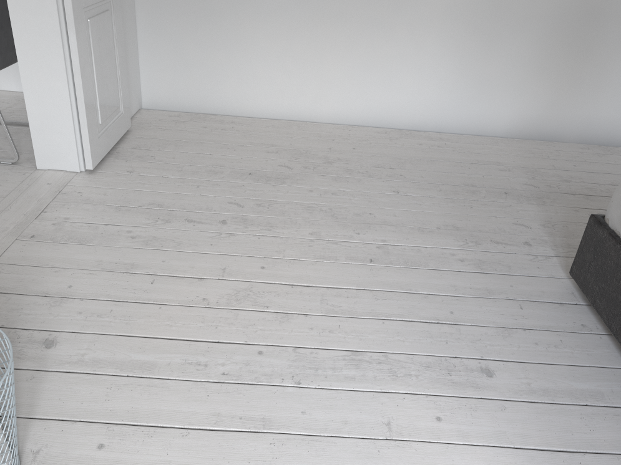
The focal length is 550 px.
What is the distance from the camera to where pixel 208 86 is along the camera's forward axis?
371 centimetres

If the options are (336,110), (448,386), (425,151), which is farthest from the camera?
(336,110)

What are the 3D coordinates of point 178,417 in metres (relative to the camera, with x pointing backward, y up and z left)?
(-1.52, -0.51, 0.36)

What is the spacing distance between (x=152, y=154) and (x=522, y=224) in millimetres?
1988

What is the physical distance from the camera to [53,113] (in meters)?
2.65

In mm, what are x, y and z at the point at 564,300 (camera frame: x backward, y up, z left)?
(-2150, -266, -988)

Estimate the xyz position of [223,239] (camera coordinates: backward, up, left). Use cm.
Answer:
(-235, -3, 37)

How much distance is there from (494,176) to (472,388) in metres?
1.78

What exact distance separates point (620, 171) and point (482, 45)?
1.17 metres

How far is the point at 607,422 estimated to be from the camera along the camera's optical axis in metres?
1.62

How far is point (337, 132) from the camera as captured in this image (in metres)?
3.63

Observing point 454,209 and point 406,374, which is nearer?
point 406,374

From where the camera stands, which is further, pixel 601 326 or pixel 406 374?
pixel 601 326

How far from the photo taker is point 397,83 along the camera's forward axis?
12.1ft

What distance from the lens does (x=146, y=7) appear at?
137 inches

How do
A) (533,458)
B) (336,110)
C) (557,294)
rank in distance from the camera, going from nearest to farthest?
(533,458), (557,294), (336,110)

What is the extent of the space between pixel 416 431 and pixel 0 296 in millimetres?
1448

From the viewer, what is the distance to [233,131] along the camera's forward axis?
138 inches

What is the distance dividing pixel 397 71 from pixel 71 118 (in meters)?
2.06

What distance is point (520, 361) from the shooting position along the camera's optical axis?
6.01 ft

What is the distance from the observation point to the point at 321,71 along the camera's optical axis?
366 centimetres

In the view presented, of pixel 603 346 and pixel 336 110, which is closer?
pixel 603 346

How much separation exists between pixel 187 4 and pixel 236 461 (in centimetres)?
293
